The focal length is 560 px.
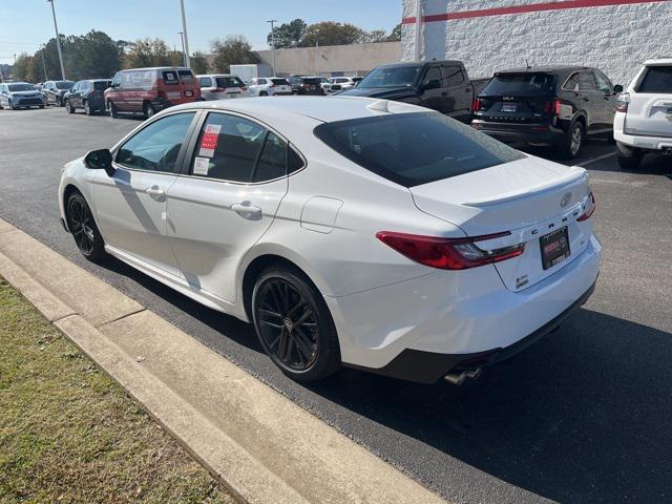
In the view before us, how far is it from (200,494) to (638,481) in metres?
1.93

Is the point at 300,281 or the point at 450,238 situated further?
the point at 300,281

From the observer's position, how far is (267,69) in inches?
2886

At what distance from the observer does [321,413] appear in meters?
3.04

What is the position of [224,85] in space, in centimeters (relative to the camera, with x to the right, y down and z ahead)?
(-505, -752, 2517)

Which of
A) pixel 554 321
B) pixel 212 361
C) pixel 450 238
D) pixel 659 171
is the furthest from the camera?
pixel 659 171

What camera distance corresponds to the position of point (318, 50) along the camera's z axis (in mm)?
74625

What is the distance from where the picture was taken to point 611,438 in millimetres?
2760

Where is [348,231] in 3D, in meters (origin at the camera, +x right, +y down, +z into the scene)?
(0.06, -0.10, 2.71)

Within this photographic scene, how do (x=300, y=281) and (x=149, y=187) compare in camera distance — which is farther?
(x=149, y=187)

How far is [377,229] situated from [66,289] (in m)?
3.28

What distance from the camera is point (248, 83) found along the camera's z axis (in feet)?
117

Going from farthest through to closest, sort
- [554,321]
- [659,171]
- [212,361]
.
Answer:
[659,171]
[212,361]
[554,321]

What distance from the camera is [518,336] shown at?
2.64 meters

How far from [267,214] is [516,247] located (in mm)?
1350

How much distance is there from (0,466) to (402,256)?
208cm

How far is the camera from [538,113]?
31.2 ft

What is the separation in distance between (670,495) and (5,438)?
121 inches

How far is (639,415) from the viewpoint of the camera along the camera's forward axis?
2.93 m

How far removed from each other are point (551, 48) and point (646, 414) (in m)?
17.3

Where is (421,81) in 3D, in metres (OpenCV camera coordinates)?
(1.77, -3.53, 11.54)

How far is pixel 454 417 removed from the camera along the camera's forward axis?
297 cm

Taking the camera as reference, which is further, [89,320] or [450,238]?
[89,320]
